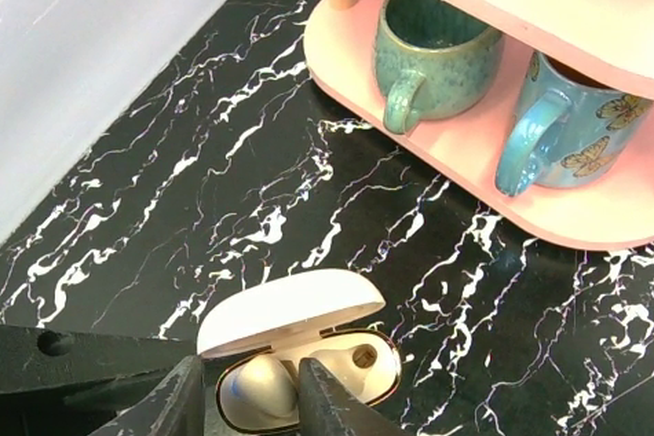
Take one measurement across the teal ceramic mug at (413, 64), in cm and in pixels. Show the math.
Actual size ≈ 9.8 cm
Edges: (375, 45), (481, 98)
Size in pixels = √((481 - 375)² + (98 - 45)²) = 119 px
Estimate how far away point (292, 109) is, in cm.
55.5
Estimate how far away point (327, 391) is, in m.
0.114
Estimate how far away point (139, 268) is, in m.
0.524
